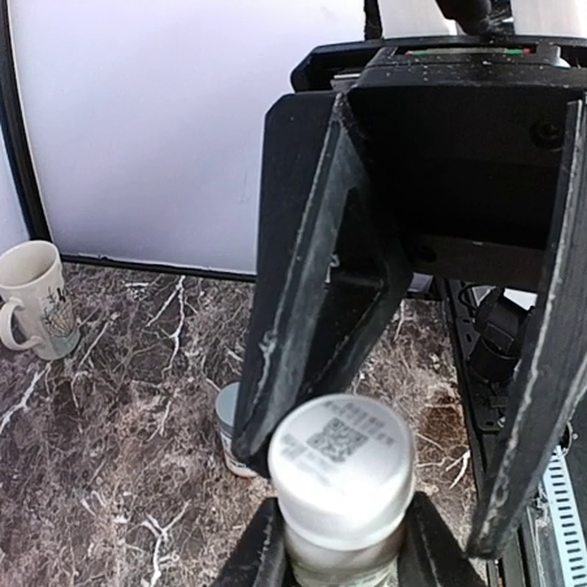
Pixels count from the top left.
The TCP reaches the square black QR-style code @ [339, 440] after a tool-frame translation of 0.1 in left, 1.2 in up and 0.2 in back.
